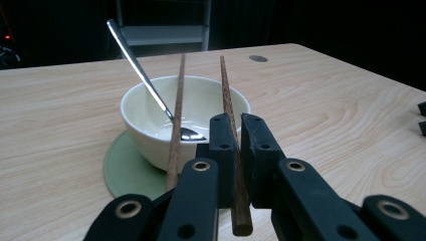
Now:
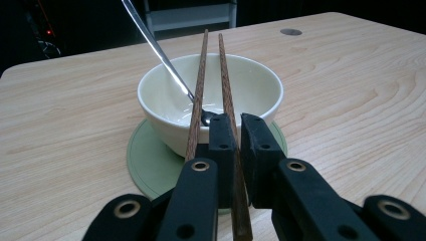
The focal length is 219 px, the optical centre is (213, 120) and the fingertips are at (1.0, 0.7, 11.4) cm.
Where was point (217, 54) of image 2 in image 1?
[194, 77]
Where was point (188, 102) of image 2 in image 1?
[165, 119]
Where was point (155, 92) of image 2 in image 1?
[135, 108]
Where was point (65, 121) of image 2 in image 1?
[36, 132]
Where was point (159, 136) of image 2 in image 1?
[138, 148]
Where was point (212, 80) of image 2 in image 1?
[188, 101]
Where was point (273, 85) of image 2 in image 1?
[242, 106]
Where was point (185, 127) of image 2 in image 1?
[166, 140]
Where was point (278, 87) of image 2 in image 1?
[246, 108]
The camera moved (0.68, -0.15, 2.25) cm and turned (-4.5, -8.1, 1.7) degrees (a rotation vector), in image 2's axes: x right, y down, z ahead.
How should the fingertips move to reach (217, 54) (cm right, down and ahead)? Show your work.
In image 1: (194, 77)
Lens distortion: small
Without the rotation = (194, 77) rotated by (4.5, 8.1, -1.7) degrees = (223, 59)
Shift in x = 223 − 217 = 6 px, too small to triangulate
Depth by eye ≈ 23.0 cm
Right of the camera = (x − centre x) × depth / focal length = (217 − 213) × 23.0 / 219 = 0.4 cm
Down from the camera = (y − centre y) × depth / focal length = (54 − 120) × 23.0 / 219 = -6.9 cm
Offset = (right, down, depth) − fingertips = (0.4, -6.9, 23.0) − (1.0, 0.7, 11.4) = (-0.6, -7.6, 11.6) cm
If I closed now, would that point be between the fingertips? no
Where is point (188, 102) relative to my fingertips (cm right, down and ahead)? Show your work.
In image 1: (165, 119)
Lens distortion: small
Without the rotation = (165, 119) rotated by (4.5, 8.1, -1.7) degrees = (196, 103)
Shift in x = 196 − 188 = 8 px, too small to triangulate
Depth by eye ≈ 23.6 cm
Right of the camera = (x − centre x) × depth / focal length = (188 − 213) × 23.6 / 219 = -2.7 cm
Down from the camera = (y − centre y) × depth / focal length = (102 − 120) × 23.6 / 219 = -1.9 cm
Offset = (right, down, depth) − fingertips = (-2.7, -1.9, 23.6) − (1.0, 0.7, 11.4) = (-3.7, -2.6, 12.2) cm
If I closed now, would that point be between the fingertips? no
